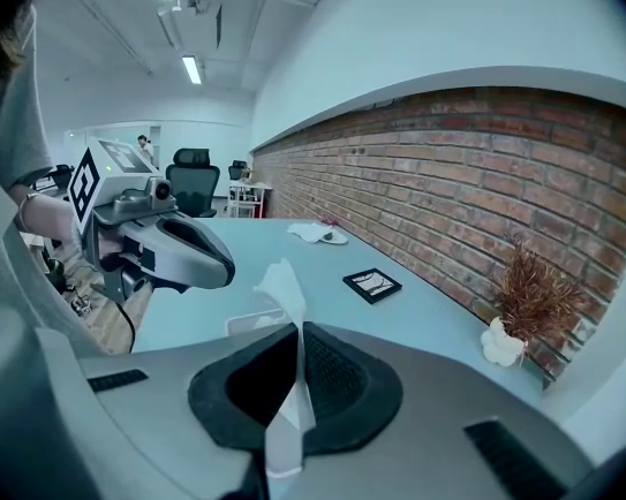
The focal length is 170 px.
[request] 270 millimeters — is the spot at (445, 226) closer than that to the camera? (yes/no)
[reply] No
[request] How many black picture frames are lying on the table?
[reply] There is one black picture frame on the table.
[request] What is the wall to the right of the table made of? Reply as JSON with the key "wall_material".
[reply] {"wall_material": "brick"}
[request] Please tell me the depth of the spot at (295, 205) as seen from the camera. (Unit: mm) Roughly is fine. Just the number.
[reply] 1641
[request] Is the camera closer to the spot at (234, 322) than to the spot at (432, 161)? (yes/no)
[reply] Yes
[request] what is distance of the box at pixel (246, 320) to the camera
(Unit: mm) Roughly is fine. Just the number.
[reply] 249
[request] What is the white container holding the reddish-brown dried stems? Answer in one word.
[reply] Vase
